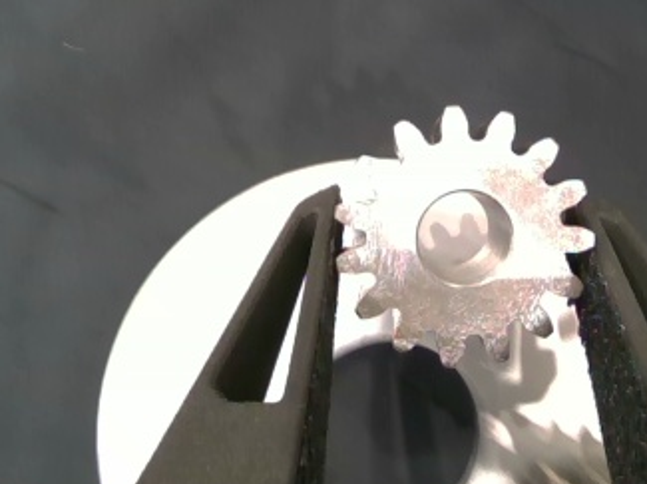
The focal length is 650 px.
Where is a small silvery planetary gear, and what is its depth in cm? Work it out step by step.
Pixel: (409, 198)
Opposite edges: (449, 108), (476, 342)
Apparent size = √((476 - 449)² + (342 - 108)²) = 236 px
Real size ≈ 3.8 cm
Distance = focal length · real size / apparent size = 650 · 3.8 / 236 = 10.5 cm
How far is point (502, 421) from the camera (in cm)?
16.2
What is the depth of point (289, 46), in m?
0.169
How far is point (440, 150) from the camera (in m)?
0.106
